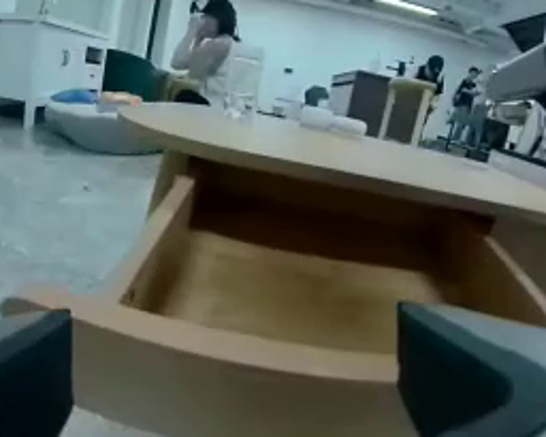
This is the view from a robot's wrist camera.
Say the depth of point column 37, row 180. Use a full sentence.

The camera is separated from point column 37, row 180 by 115.1 cm.

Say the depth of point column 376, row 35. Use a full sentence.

The camera is separated from point column 376, row 35 by 495.3 cm.

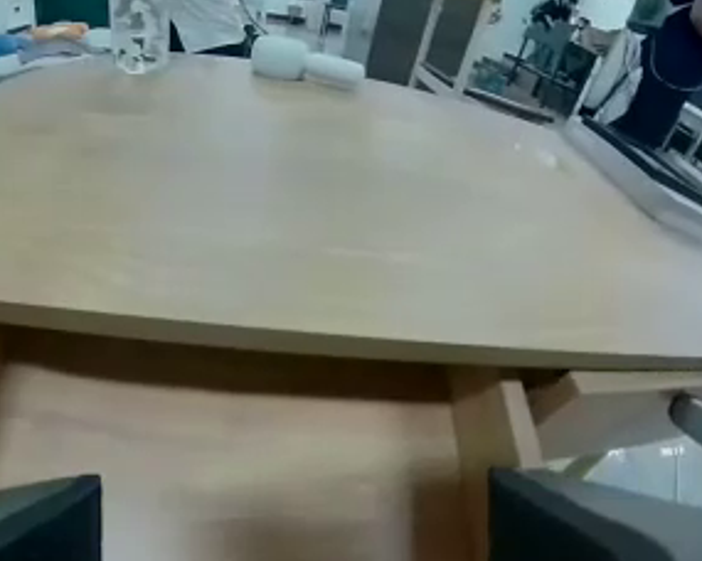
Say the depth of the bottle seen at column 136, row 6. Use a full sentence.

The camera is separated from the bottle seen at column 136, row 6 by 31.6 cm.

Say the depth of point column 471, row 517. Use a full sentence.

The camera is separated from point column 471, row 517 by 21.2 cm.

